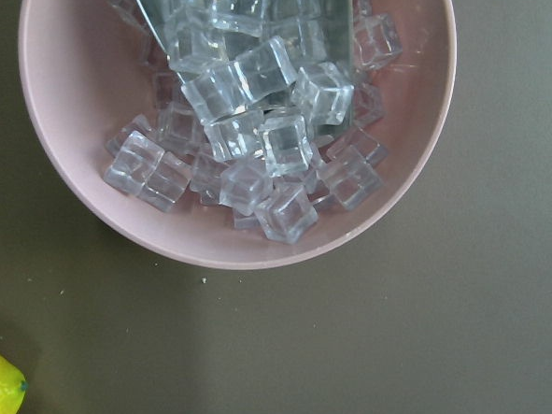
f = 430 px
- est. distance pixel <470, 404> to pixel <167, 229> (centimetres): 26
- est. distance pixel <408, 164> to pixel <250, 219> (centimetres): 9
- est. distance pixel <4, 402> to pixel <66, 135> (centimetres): 18
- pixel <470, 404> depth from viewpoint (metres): 0.32
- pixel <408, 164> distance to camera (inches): 8
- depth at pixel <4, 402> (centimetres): 27
